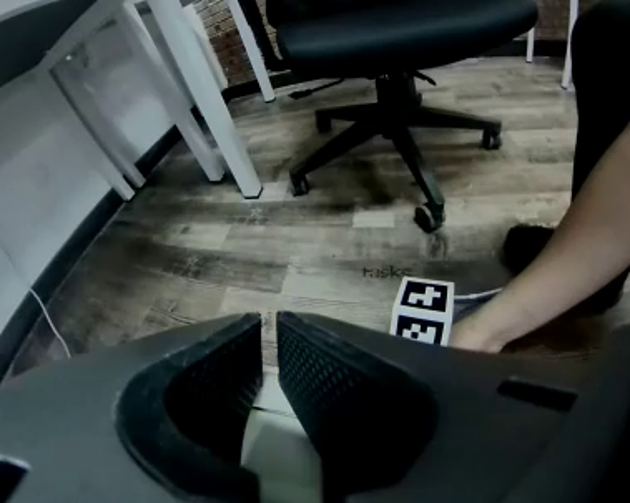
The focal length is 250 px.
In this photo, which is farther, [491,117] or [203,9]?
[203,9]

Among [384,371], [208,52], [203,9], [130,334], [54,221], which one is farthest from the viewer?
[208,52]

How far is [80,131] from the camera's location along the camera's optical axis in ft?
2.218

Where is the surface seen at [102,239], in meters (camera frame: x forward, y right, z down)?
(0.853, -0.900, -0.008)

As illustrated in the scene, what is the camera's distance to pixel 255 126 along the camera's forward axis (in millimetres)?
1135

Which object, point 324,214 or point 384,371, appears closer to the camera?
point 384,371

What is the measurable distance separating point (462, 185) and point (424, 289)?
0.480 meters

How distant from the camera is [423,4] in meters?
0.339

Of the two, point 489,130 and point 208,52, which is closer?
point 489,130

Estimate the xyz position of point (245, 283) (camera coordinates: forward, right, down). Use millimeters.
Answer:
(615, -170, 82)

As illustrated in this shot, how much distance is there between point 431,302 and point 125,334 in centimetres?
72.1

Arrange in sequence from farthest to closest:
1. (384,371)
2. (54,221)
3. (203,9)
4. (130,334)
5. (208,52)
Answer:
(208,52) > (203,9) > (54,221) > (130,334) > (384,371)

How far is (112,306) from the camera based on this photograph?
2.093 feet

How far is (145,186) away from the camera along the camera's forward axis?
3.399 feet

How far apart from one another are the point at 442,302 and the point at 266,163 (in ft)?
2.631

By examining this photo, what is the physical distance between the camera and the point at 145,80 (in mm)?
954

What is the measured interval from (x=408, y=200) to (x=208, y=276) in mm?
570

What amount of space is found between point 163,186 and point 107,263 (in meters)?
0.433

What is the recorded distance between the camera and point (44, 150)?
0.573 metres

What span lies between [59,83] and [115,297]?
0.894m

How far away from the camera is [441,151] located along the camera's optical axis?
73.1 centimetres

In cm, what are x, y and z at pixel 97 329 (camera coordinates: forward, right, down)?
(59.4, -63.0, 27.3)

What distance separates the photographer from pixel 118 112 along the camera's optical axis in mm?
856
